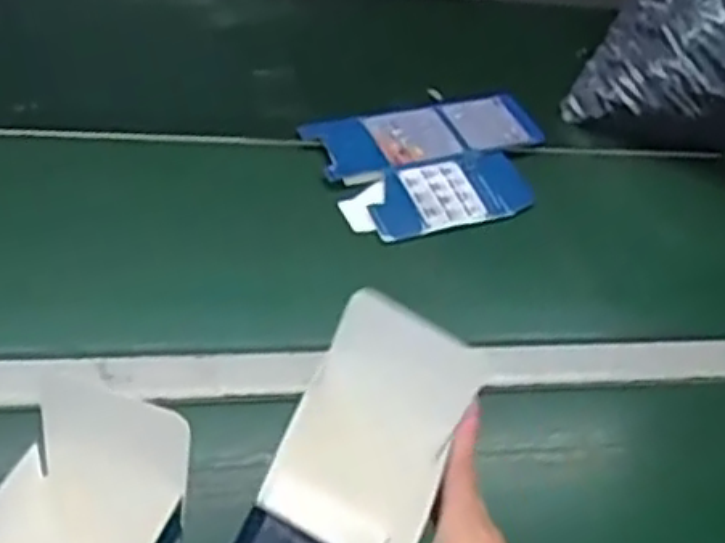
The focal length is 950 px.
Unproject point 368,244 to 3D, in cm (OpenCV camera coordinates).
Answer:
(0.6, -2.3, 81.4)

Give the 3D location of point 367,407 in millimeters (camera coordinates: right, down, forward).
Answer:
(3, 74, 521)

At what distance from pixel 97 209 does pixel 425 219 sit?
276mm

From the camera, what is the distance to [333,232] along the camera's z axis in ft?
2.674

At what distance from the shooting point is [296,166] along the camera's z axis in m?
0.859

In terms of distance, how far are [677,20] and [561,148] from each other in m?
0.167

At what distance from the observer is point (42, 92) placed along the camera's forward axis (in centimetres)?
84.8

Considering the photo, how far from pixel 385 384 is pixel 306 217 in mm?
334

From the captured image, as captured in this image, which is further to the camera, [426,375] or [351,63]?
[351,63]

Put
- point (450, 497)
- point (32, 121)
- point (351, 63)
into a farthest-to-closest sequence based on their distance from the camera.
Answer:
point (351, 63) → point (32, 121) → point (450, 497)

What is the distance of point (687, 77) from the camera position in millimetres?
918

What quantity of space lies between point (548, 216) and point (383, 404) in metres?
0.485

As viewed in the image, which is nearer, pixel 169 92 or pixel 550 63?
pixel 169 92

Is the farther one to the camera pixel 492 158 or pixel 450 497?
pixel 492 158

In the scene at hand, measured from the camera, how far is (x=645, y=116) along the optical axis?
944 mm

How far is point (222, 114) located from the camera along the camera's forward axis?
34.80 inches

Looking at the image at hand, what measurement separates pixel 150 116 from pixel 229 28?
142 millimetres

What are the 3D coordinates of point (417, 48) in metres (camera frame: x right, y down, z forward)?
(0.056, -0.229, 0.977)

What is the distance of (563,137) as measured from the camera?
0.965 m

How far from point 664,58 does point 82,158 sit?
557 millimetres

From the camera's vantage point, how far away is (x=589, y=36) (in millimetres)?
1025

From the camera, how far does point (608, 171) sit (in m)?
0.978

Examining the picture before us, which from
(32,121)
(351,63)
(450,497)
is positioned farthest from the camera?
(351,63)
